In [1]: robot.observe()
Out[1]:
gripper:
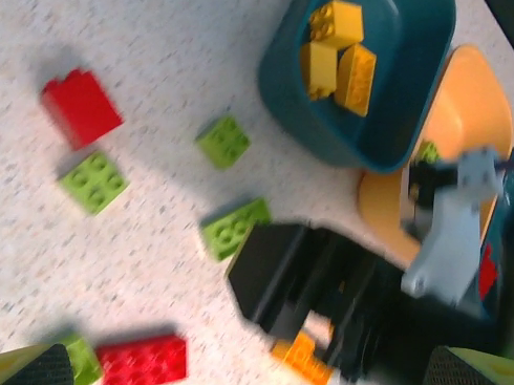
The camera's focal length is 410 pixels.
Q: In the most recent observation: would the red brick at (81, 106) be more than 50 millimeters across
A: Nope.
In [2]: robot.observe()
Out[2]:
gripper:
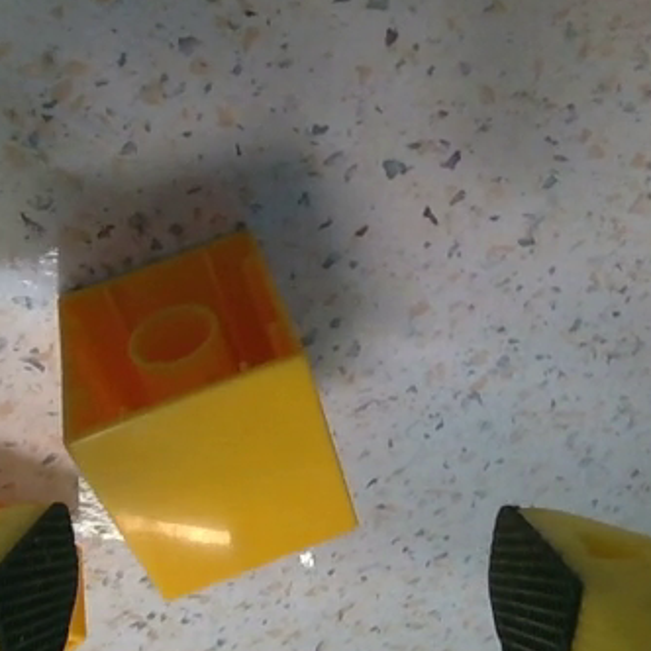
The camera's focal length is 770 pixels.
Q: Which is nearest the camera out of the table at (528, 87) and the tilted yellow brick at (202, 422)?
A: The tilted yellow brick.
